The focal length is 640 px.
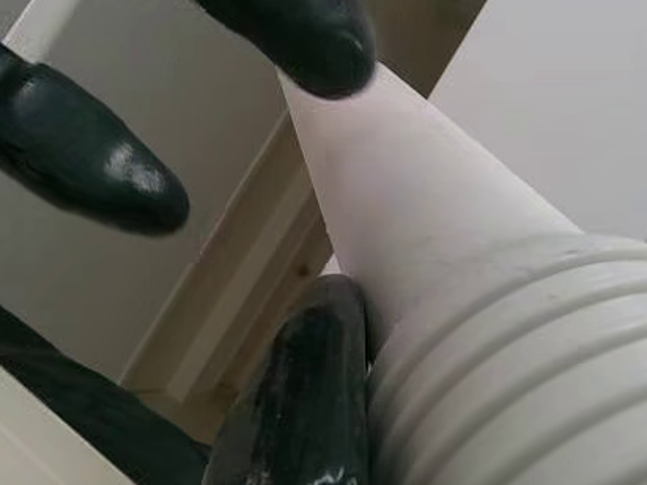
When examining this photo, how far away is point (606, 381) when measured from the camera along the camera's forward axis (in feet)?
0.20

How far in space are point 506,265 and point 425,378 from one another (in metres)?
0.02

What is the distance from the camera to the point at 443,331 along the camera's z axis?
0.07m

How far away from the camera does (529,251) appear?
0.233 ft

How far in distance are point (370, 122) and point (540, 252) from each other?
60mm

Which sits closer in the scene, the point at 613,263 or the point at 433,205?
the point at 613,263

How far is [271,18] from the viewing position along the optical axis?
0.09 meters

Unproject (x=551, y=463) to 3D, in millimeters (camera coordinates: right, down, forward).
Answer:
(22, 21, 62)

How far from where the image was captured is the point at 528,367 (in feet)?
0.20

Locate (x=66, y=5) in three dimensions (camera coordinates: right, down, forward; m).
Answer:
(-0.204, -0.188, 0.497)

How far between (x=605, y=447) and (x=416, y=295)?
27 millimetres

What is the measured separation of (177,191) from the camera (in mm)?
118

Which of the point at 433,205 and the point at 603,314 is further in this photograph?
the point at 433,205

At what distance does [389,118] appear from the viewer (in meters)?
0.12

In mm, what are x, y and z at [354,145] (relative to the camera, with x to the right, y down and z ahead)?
(6, -18, 120)

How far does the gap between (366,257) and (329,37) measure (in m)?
0.03

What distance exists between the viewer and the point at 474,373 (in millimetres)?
63

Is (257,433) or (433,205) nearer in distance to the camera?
(257,433)

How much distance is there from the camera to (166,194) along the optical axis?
117 mm

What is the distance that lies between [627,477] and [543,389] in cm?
1.1
